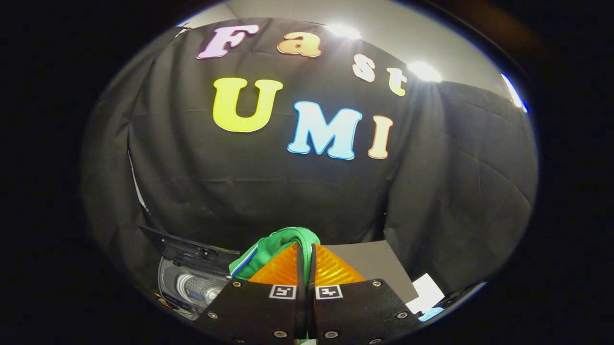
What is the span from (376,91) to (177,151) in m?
1.12

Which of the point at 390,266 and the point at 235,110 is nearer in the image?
the point at 390,266

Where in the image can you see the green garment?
[277, 242]

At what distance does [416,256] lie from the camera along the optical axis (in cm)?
78.0

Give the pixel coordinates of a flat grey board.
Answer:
(379, 269)

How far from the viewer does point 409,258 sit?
81.5 cm

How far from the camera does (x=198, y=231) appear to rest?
75.4 centimetres

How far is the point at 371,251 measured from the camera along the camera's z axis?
403mm

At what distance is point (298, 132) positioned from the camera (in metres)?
0.74

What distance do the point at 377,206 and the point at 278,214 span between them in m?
0.70

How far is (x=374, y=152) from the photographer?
875mm

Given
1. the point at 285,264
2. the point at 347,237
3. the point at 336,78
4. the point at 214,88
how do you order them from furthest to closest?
the point at 347,237 → the point at 336,78 → the point at 214,88 → the point at 285,264

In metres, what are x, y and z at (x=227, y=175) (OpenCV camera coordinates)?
(-0.421, -0.020, 0.718)

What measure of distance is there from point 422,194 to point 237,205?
1122 millimetres

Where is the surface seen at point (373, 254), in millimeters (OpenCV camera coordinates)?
(189, 258, 393)

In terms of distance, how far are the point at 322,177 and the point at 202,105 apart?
760 mm

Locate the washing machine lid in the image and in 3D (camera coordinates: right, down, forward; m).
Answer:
(187, 249), at (-0.338, 0.221, 0.284)

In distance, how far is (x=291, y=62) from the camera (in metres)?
0.55

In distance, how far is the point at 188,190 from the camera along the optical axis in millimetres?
645

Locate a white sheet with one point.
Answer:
[427, 292]

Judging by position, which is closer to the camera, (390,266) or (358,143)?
(390,266)
